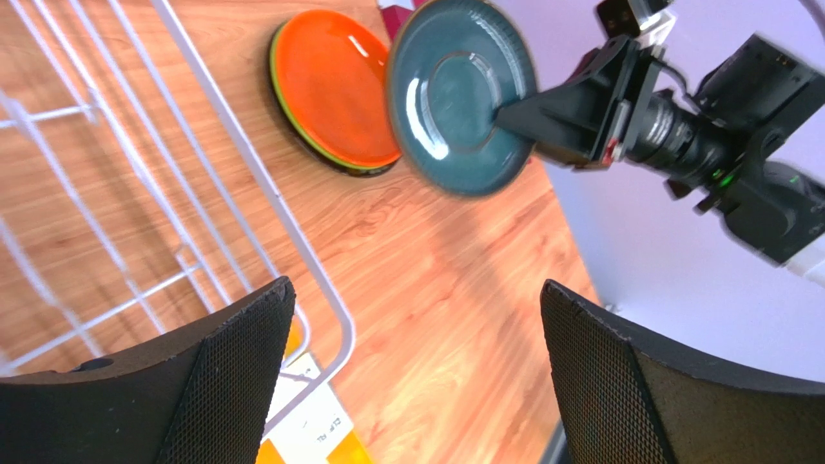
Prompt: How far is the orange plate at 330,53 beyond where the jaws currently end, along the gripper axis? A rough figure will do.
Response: 12 inches

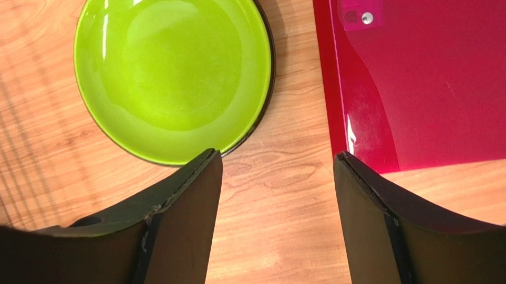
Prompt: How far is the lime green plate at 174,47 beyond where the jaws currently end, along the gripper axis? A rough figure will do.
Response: 5 inches

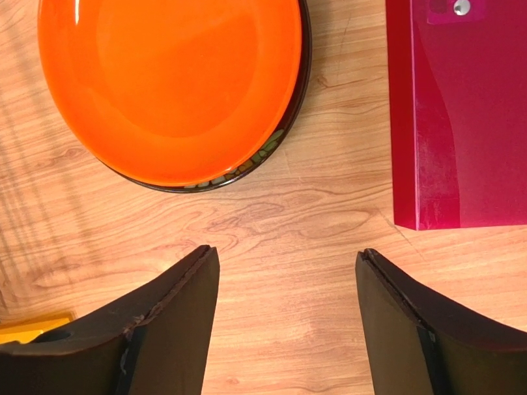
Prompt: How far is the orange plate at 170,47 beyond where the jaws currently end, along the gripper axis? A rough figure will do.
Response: 6 inches

